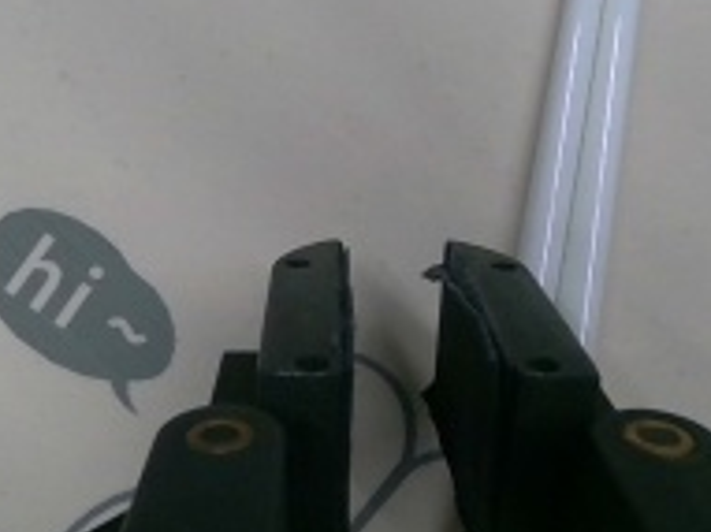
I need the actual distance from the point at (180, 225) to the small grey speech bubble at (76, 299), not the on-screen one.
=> 1.8 cm
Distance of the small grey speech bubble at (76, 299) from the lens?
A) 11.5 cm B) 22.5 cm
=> A) 11.5 cm
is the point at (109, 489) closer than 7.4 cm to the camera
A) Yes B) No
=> B) No
